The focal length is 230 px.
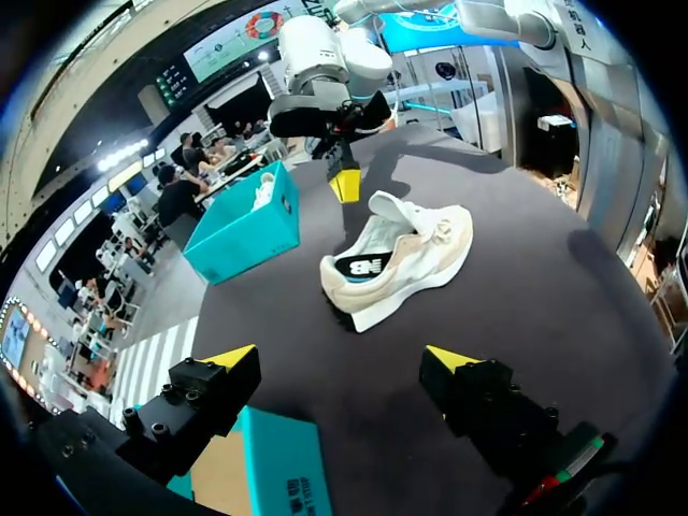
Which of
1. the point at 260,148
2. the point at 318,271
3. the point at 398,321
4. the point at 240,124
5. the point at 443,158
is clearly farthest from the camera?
the point at 240,124

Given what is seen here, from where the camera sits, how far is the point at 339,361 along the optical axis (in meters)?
0.321

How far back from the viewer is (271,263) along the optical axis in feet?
1.821

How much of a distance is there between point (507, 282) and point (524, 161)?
6.895ft

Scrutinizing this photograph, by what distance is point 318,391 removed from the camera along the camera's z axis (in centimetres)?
29.7

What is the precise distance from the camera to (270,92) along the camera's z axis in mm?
4599

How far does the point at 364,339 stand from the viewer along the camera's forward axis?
1.089ft

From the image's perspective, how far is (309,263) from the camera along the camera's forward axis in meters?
0.500

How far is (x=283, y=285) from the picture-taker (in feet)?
1.586

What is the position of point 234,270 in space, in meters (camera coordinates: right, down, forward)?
(-0.291, 0.019, 0.573)

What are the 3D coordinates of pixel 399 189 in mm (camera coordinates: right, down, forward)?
(154, -196, 569)

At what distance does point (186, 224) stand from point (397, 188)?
1823 mm

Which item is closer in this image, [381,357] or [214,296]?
[381,357]

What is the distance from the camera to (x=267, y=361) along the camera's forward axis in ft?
1.194

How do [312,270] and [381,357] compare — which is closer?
[381,357]

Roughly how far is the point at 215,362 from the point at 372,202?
271 millimetres

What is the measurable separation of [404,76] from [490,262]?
525.3cm
